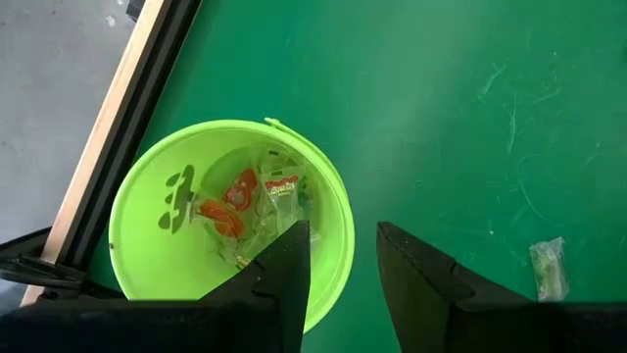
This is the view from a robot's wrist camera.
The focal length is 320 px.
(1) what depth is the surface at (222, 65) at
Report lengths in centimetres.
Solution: Roughly 28.7 cm.
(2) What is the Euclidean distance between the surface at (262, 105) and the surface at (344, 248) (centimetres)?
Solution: Roughly 16.0 cm.
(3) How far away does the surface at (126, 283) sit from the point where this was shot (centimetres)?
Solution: Roughly 19.1 cm.
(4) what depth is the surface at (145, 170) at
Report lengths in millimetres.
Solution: Roughly 188 mm.
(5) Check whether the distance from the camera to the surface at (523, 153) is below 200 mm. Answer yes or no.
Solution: No.
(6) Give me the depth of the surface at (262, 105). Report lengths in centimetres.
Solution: Roughly 29.5 cm.
